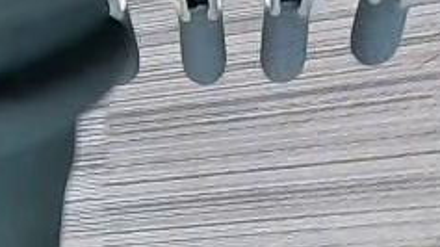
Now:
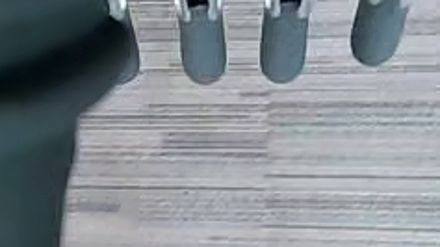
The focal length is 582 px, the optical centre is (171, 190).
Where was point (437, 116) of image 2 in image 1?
[258, 111]
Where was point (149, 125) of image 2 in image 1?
hidden
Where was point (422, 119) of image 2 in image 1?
[244, 116]
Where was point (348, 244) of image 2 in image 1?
[177, 244]
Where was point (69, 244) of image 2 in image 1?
out of view
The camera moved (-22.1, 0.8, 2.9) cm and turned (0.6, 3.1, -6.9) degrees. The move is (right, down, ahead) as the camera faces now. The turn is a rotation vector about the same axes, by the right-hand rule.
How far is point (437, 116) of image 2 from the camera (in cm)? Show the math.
Same point in image 1: (258, 111)
Lens distortion: small
Without the rotation = (258, 111) rotated by (-0.6, -3.1, 6.9) degrees = (234, 127)
Parallax in x = 234 − 437 = -203 px
Pixels from centre = 234 − 171 = 63 px
Depth = (focal length × move right − pixels from centre × move ahead) / parallax = (582 × (-22.1) − 63 × 2.9) / (-203) = (-12862.2 − 182.7) / (-203) = -13044.9 / (-203) = 64.3 cm
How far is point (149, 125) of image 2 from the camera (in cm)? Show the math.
Same point in image 1: hidden, so can't triangulate
Estimated depth ≈ 69.5 cm
